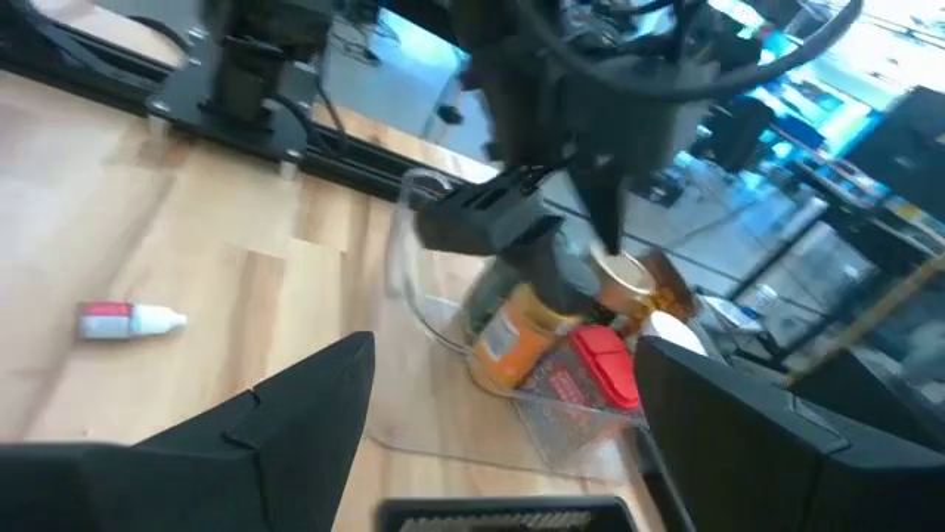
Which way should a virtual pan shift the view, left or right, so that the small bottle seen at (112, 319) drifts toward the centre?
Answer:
Left.
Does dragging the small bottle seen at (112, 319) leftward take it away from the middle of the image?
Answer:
Yes.
